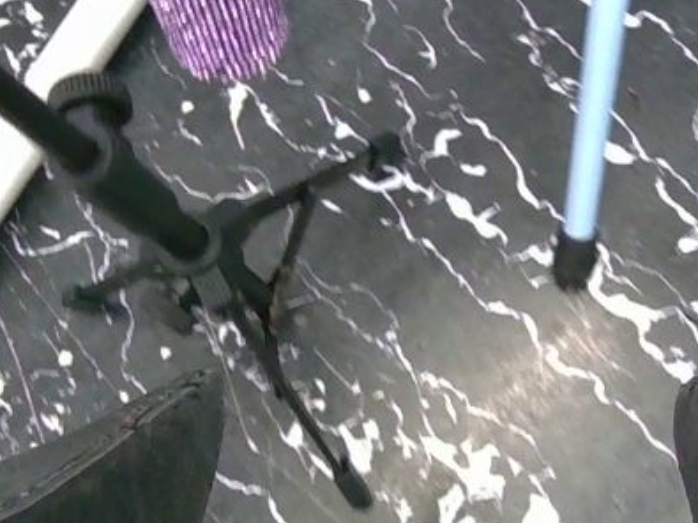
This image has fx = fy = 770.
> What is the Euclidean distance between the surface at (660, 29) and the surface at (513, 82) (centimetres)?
~7.7 centimeters
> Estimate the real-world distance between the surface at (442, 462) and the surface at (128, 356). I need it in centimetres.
~15.5 centimeters
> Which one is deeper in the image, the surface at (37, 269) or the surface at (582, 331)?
the surface at (37, 269)
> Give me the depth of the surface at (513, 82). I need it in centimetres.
~37.0 centimeters
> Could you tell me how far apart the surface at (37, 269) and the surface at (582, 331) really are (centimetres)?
~26.2 centimeters
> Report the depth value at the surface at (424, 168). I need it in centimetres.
~36.6 centimeters
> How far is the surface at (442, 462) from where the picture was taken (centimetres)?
~32.2 centimeters
